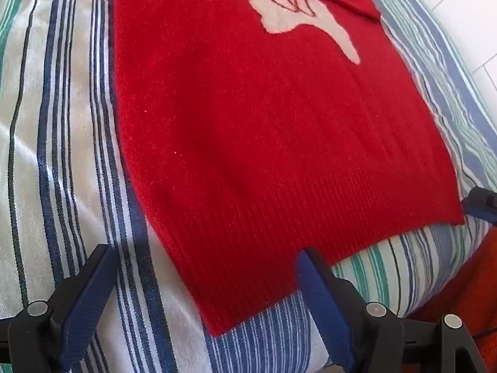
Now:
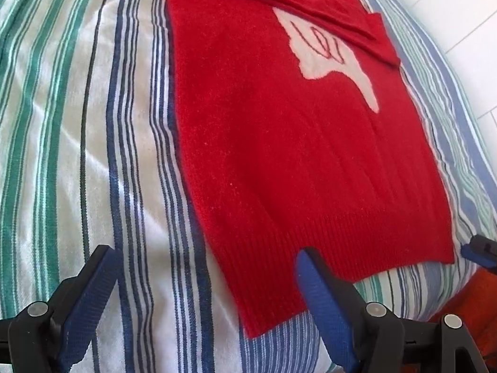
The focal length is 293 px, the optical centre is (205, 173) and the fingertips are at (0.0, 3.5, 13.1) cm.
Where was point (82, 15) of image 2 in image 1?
[19, 3]
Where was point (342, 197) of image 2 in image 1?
[322, 157]
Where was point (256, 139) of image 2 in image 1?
[208, 100]
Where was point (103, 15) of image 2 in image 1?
out of view
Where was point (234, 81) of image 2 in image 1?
[183, 42]
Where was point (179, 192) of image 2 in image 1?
[117, 170]
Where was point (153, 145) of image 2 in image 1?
[89, 122]
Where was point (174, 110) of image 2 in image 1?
[114, 82]
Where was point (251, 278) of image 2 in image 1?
[208, 262]
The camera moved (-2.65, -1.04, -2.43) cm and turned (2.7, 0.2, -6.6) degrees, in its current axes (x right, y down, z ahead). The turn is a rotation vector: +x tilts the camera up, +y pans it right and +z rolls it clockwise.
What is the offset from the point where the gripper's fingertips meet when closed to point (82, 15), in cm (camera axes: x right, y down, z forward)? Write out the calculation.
Match in image 1: (19, 3)
Lens distortion: too large to triangulate
Depth by eye ~ 17.5 cm
Right of the camera ~ -8.8 cm
Down from the camera ~ -11.4 cm
From the fingertips = (right, down, depth) - fingertips = (-8.8, -11.4, 17.5) - (0.0, 3.5, 13.1) = (-8.8, -14.9, 4.4) cm
If I closed now, would that point be between the fingertips? no
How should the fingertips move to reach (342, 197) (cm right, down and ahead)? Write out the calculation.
Match in image 1: (322, 157)
Lens distortion: too large to triangulate
Depth by eye ~ 18.8 cm
Right of the camera ~ 9.6 cm
Down from the camera ~ 1.6 cm
From the fingertips = (right, down, depth) - fingertips = (9.6, 1.6, 18.8) - (0.0, 3.5, 13.1) = (9.6, -1.9, 5.7) cm
If I closed now, would that point be between the fingertips? no
